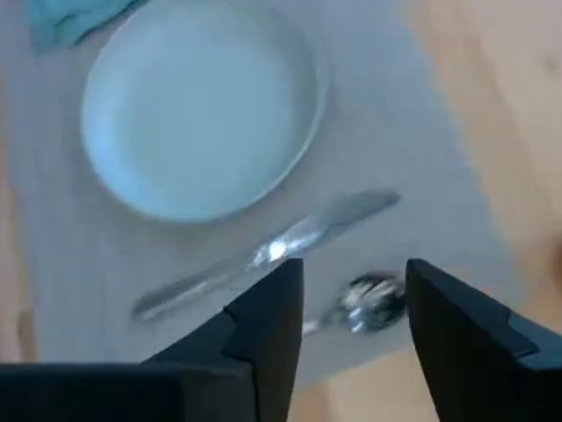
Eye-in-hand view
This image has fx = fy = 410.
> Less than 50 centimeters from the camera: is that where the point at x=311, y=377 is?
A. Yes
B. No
A. Yes
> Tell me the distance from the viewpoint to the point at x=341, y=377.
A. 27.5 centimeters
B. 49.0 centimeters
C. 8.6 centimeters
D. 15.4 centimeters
A. 27.5 centimeters
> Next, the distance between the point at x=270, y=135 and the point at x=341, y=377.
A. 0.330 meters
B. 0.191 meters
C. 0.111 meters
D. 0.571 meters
B. 0.191 meters
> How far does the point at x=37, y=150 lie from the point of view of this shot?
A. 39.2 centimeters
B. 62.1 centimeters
A. 39.2 centimeters
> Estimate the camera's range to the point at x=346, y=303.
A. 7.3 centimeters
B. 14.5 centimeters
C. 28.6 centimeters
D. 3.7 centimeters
C. 28.6 centimeters
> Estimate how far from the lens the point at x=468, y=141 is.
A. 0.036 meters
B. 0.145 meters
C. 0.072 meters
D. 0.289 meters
D. 0.289 meters
